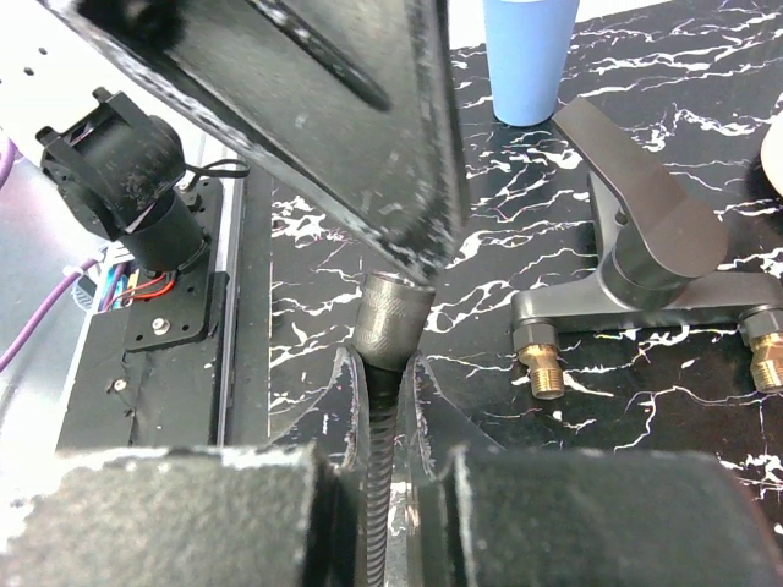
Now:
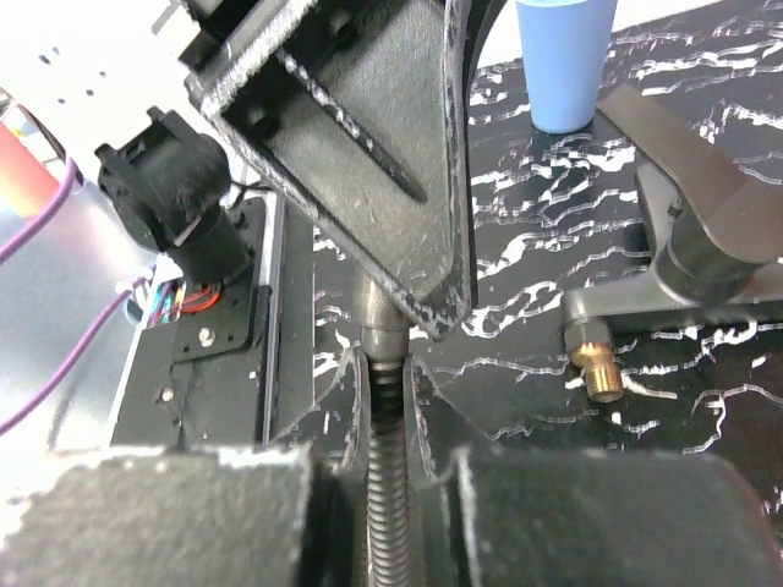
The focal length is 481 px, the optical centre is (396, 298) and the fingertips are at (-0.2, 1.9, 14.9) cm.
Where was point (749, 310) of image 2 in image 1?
[682, 314]
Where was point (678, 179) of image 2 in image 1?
[622, 193]
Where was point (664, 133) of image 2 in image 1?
[611, 148]
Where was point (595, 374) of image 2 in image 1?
[539, 374]
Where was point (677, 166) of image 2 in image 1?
[621, 182]
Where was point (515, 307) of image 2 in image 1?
[469, 304]
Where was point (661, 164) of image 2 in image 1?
[607, 177]
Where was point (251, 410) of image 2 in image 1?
[206, 400]
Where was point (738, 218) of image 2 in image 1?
[675, 234]
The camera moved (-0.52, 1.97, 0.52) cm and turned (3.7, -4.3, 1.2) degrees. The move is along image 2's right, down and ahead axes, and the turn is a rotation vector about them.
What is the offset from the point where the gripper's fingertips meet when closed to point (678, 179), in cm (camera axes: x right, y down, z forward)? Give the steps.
Same point in image 1: (622, 193)
Lens distortion: small
Corrected for the turn = (622, 193) rotated by (-3.7, 4.3, -1.2) degrees = (663, 217)
Parallax in y = 217 - 179 = 38 px
Pixels from centre = 217 - 298 = -81 px
Depth = (focal length * move down - pixels from centre * move ahead) / parallax = (481 * 1.97 - (-81) * 0.52) / 38 = (947.57 - (-42.12)) / 38 = 989.69 / 38 = 26.0 cm
Right of the camera ~ 15.4 cm
Down from the camera ~ -6.6 cm
From the fingertips = (right, down, depth) - fingertips = (15.4, -6.6, 26.0) - (-0.2, 1.9, 14.9) = (15.6, -8.5, 11.1) cm
Between the fingers? no
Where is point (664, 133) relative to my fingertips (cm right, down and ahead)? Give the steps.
Same point in image 1: (611, 148)
Lens distortion: small
Corrected for the turn = (611, 148) rotated by (-3.7, 4.3, -1.2) degrees = (648, 172)
Parallax in y = 172 - 133 = 39 px
Pixels from centre = 172 - 298 = -126 px
Depth = (focal length * move down - pixels from centre * move ahead) / parallax = (481 * 1.97 - (-126) * 0.52) / 39 = (947.57 - (-65.52)) / 39 = 1013.09 / 39 = 26.0 cm
Right of the camera ~ 14.8 cm
Down from the camera ~ -9.0 cm
From the fingertips = (right, down, depth) - fingertips = (14.8, -9.0, 26.0) - (-0.2, 1.9, 14.9) = (15.0, -10.9, 11.1) cm
Between the fingers? no
